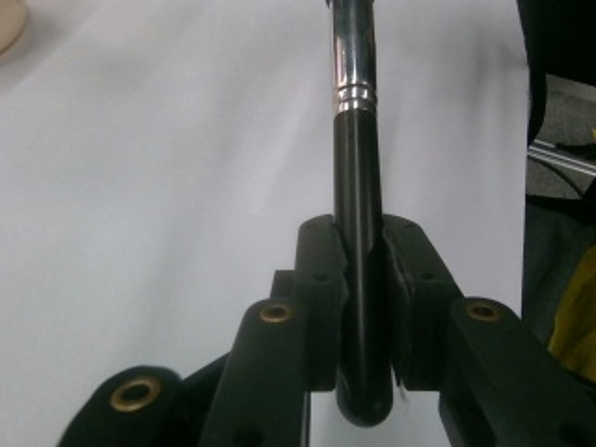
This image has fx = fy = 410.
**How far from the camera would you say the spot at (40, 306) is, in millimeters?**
That's 172 mm.

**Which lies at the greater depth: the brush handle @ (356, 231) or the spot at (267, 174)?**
The spot at (267, 174) lies farther out.

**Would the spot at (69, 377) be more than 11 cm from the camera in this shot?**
Yep

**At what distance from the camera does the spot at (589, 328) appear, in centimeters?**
It's roughly 25.8 cm from the lens.

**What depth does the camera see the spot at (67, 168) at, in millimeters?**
211 mm, roughly.

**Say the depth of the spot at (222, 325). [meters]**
Looks like 0.175 m.

